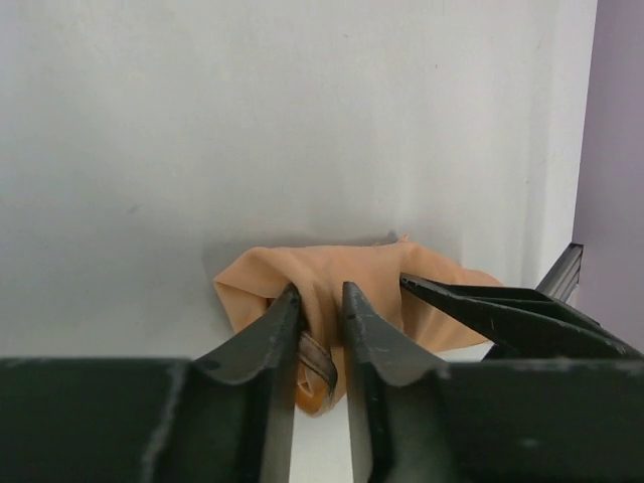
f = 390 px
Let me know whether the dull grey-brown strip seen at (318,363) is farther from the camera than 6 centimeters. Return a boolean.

True

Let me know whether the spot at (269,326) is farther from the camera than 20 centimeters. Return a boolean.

False

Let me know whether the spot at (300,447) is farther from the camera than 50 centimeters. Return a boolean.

False

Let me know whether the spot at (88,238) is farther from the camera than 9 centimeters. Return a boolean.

True

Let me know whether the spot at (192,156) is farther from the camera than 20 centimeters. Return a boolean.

False

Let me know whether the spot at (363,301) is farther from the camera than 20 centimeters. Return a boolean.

False

